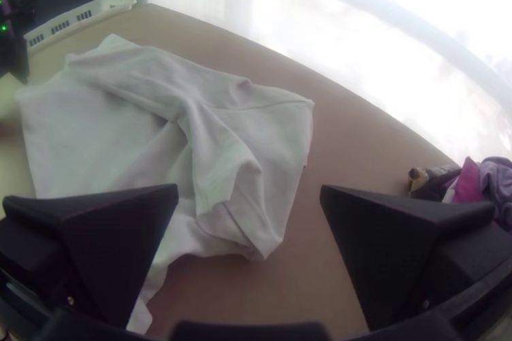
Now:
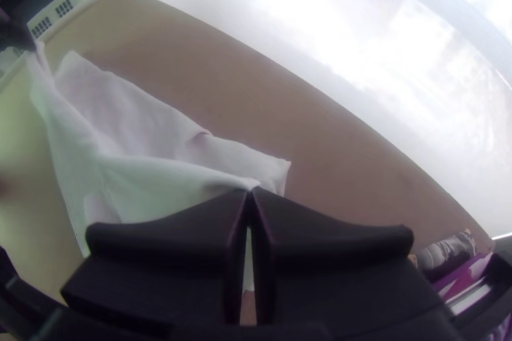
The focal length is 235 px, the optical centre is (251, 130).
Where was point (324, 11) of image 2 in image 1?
[318, 34]
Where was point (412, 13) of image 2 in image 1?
[383, 29]
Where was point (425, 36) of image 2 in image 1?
[394, 44]
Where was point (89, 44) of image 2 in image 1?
[128, 33]
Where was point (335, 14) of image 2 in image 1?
[326, 36]
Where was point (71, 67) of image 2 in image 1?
[112, 45]
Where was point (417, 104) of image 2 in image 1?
[394, 101]
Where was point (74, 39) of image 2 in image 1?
[110, 30]
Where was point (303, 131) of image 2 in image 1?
[316, 94]
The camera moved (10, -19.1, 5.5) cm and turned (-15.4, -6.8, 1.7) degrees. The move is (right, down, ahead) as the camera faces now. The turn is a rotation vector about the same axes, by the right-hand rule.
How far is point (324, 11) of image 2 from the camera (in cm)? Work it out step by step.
In image 1: (318, 34)
Lens distortion: too large to triangulate
Depth by eye ~ 48.2 cm
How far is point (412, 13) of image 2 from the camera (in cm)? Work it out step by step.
In image 1: (383, 29)
Lens distortion: too large to triangulate
Depth by eye ~ 33.4 cm
